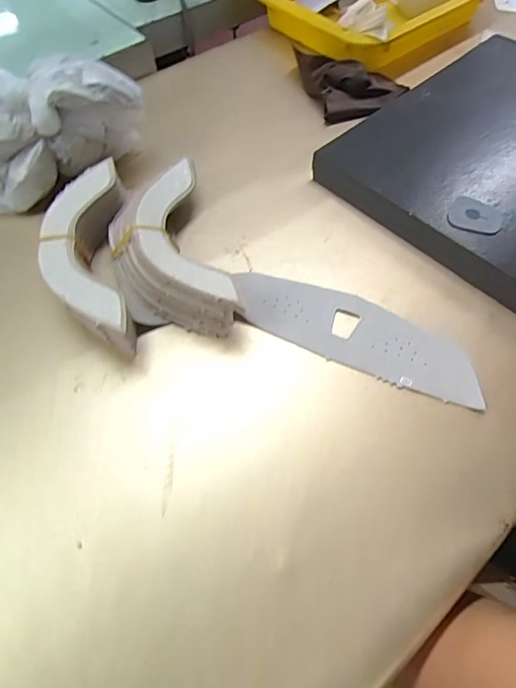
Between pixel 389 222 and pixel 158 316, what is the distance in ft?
0.655

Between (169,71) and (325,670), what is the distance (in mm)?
540

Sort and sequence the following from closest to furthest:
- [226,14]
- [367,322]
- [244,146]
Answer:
[367,322] < [244,146] < [226,14]

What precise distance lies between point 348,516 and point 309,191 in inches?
10.58

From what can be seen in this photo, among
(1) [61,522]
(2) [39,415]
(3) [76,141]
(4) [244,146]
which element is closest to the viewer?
(1) [61,522]

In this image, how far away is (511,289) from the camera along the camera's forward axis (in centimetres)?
31.3

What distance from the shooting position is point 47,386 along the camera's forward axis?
28.6 centimetres

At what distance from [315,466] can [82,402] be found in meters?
0.155

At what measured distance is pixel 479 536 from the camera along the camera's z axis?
0.779 ft

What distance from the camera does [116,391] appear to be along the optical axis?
280 mm

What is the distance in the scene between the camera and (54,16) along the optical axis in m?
0.510

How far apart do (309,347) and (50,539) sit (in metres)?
0.195

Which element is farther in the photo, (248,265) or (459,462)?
(248,265)

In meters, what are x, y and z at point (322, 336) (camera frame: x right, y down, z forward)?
(0.045, -0.006, 0.301)

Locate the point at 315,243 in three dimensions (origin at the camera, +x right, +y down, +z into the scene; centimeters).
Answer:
(4.7, -8.2, 34.8)

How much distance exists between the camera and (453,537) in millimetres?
239

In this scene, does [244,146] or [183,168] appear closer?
[183,168]

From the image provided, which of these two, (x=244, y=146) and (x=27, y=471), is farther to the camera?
(x=244, y=146)

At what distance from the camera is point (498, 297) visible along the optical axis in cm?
31.8

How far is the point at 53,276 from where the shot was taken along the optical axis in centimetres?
28.0

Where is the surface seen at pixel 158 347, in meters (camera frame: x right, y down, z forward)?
(-0.069, 0.002, 0.299)

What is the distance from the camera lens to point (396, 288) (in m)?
0.323

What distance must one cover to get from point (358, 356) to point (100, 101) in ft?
0.893
